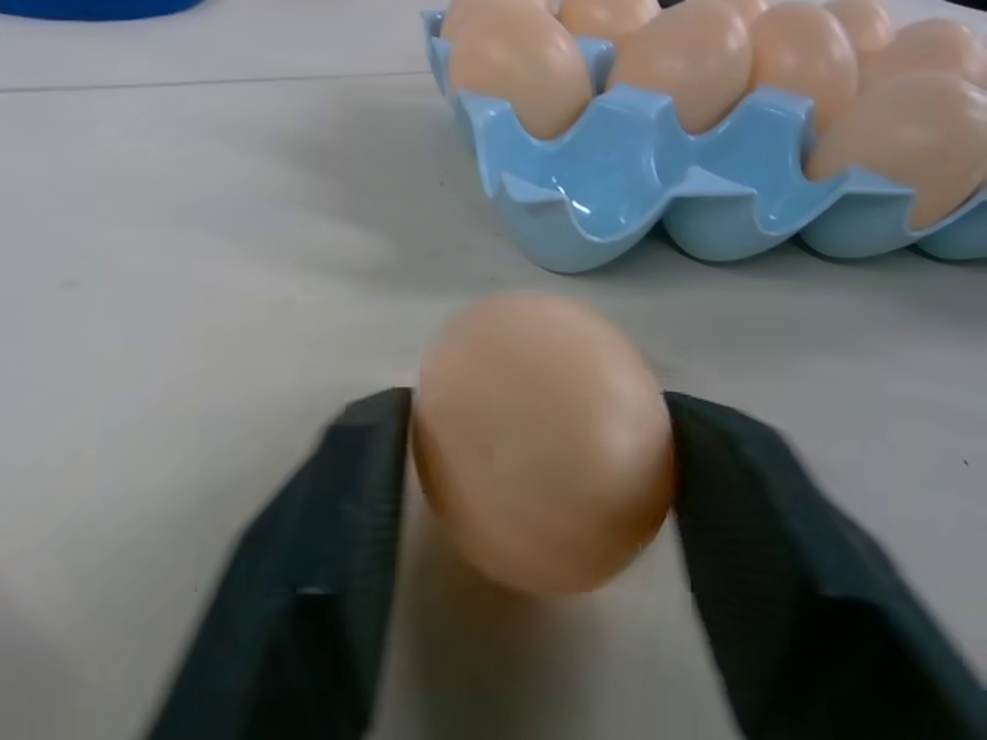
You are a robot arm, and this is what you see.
1. i need the depth for the empty cup at (594, 208)
0.154 metres
2. Tell me the width of the tan loose egg at (540, 440) in the real world.
0.040 metres
3. How much distance separates the camera from the tan loose egg at (540, 440)?
0.084 metres
